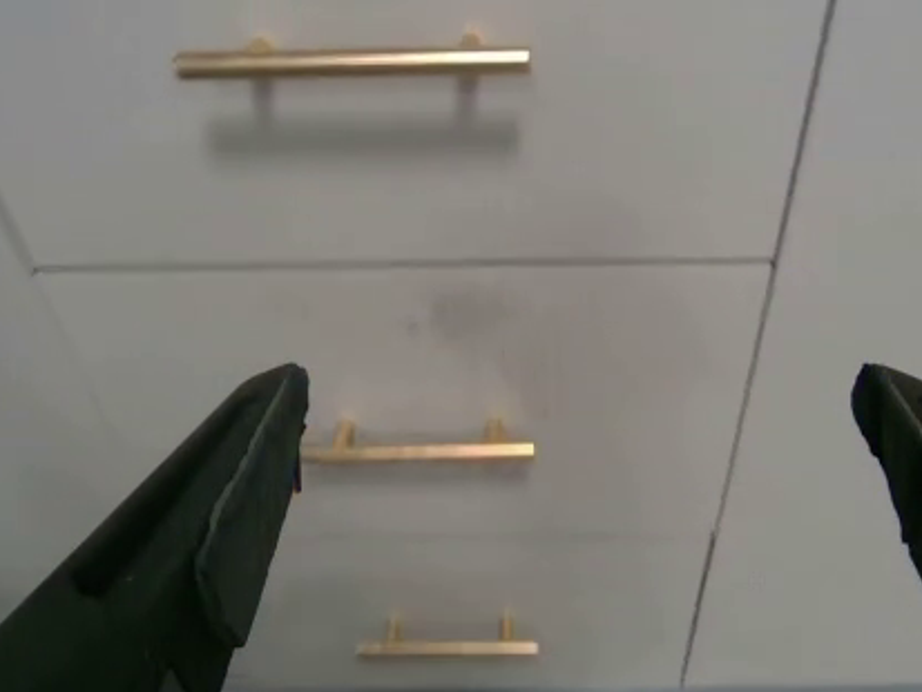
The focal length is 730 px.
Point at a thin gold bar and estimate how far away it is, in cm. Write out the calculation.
Location: (257, 63)
Edge pixels: (175, 61), (530, 57)
Size in pixels = sqrt((530 - 175)**2 + (61 - 57)**2) = 355 px
True size ~ 14.0 cm
Distance = focal length * true size / size in pixels = 730 * 14.0 / 355 = 28.8 cm
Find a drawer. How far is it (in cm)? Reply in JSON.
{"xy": [610, 157], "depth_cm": 34.5}
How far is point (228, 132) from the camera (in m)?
0.331
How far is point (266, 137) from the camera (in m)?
0.332
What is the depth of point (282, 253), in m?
0.372
